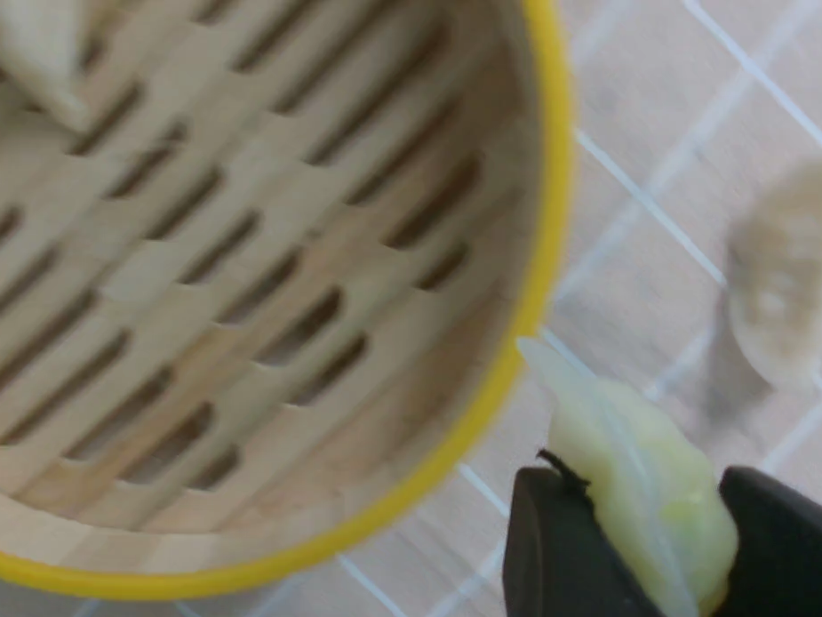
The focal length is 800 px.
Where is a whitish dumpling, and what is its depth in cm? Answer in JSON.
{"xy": [793, 241], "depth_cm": 23.7}
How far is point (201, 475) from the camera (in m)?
0.225
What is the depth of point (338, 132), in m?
0.212
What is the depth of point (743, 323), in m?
0.240
